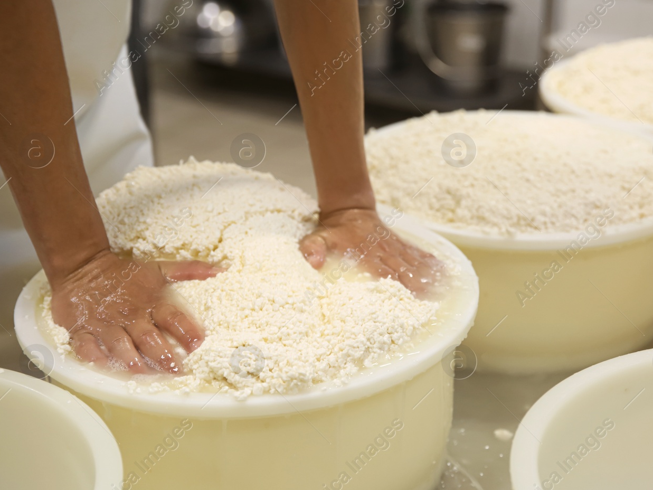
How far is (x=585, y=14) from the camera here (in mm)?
2119

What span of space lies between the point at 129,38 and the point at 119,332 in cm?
107

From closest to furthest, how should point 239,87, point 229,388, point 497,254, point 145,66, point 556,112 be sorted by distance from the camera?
1. point 229,388
2. point 497,254
3. point 556,112
4. point 145,66
5. point 239,87

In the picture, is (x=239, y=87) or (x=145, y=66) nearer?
(x=145, y=66)

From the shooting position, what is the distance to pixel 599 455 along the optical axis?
699 millimetres

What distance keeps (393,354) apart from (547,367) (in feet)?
1.35

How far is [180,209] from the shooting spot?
3.14 ft

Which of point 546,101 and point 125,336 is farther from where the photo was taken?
point 546,101

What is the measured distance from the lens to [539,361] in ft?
3.50

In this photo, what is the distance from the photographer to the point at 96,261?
0.82 metres

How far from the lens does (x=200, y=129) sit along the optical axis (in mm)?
2650

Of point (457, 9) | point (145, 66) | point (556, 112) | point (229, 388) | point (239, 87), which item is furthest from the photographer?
point (239, 87)

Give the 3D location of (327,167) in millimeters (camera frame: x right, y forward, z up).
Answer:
(2, 979, 102)

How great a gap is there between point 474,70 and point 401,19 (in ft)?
1.24

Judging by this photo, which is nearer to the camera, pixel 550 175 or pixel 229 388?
pixel 229 388

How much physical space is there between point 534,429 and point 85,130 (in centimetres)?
83

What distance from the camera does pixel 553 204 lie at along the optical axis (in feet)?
3.45

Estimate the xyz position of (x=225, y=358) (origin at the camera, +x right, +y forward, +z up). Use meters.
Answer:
(-0.10, 0.71, -0.11)

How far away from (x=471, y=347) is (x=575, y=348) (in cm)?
15

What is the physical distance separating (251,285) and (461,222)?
0.38 meters

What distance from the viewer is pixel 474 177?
113cm

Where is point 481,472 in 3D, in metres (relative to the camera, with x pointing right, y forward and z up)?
(0.19, 0.90, -0.28)

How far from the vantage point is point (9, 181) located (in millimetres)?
761
